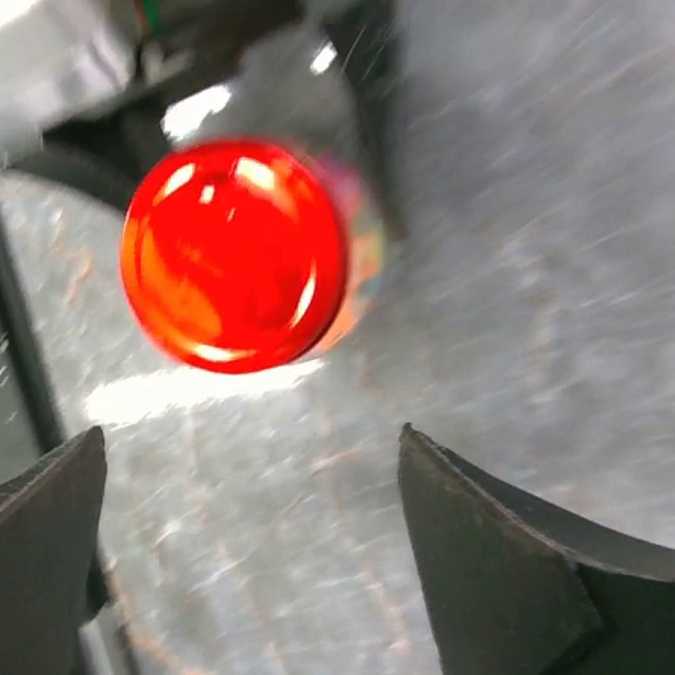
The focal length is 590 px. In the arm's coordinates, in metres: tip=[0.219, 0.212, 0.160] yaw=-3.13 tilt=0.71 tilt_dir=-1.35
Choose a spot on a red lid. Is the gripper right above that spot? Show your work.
Red lid: pixel (233, 250)
Going straight down, the gripper lands at: (306, 355)
Error right in the image ≈ -0.007 m
Error up in the image ≈ 0.049 m
Image right, in the arm's axes = (cos(yaw), sin(yaw)) = (cos(-3.13), sin(-3.13)) = (-1.000, -0.012)
Image up, in the arm's axes = (-sin(yaw), cos(yaw)) = (0.012, -1.000)
Move = error right * image right + error up * image up = -0.007 * (-1.000, -0.012) + 0.049 * (0.012, -1.000) = (0.008, -0.049) m
Target = tip + move = (0.219, 0.212) + (0.008, -0.049) = (0.227, 0.163) m
Length of the move = sqrt(0.008^2 + (-0.049)^2) = 0.050 m
Lined up (within 0.02 m)? 0.050 >= 0.02, so no
